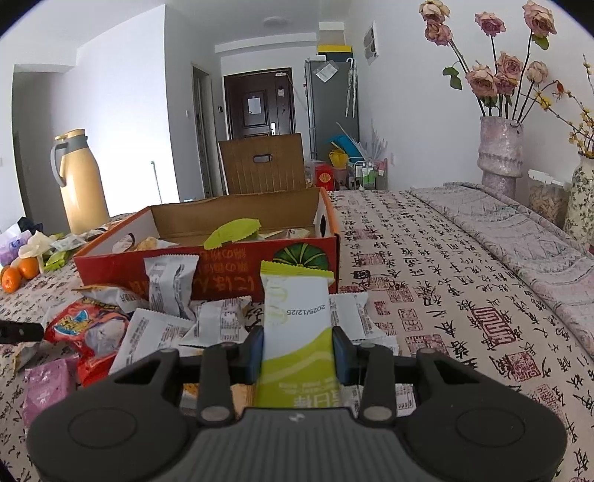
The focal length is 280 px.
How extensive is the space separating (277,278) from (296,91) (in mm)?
4876

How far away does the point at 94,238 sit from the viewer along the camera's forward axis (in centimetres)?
56.0

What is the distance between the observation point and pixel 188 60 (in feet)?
8.266

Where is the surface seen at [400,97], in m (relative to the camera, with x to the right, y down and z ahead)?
(0.652, -1.092, 1.434)

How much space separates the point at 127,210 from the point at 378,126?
9.194 ft

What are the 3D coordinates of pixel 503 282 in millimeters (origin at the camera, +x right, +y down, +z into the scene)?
(258, 18, 278)

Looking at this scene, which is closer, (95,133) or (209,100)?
(95,133)

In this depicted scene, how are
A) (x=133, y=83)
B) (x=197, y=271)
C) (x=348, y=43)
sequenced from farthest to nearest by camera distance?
(x=348, y=43), (x=133, y=83), (x=197, y=271)

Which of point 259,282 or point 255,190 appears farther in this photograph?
point 255,190

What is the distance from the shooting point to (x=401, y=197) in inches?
25.92

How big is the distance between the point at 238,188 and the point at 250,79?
3.974m

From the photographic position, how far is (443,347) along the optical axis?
0.670ft

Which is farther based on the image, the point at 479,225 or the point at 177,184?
the point at 177,184

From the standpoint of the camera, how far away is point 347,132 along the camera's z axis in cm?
281.3

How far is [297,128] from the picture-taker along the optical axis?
4.324 meters

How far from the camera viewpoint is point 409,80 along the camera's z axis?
4.029ft

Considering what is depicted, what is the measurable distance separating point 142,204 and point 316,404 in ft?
10.636

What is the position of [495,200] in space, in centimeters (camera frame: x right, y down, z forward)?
(46.7, -15.9, 51.7)

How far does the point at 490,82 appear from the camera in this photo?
352mm

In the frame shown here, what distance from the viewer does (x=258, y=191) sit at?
1243 millimetres

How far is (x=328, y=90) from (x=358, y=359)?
3.210 meters

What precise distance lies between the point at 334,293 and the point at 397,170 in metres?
1.747

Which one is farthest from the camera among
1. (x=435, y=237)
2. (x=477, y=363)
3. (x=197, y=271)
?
(x=435, y=237)
